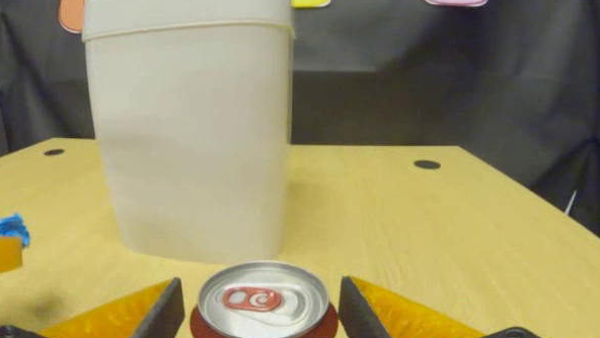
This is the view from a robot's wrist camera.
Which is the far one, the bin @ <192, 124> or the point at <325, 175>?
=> point at <325, 175>
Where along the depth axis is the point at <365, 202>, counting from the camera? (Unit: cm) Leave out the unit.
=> 47.1
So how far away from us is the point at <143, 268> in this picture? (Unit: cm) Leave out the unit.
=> 29.3
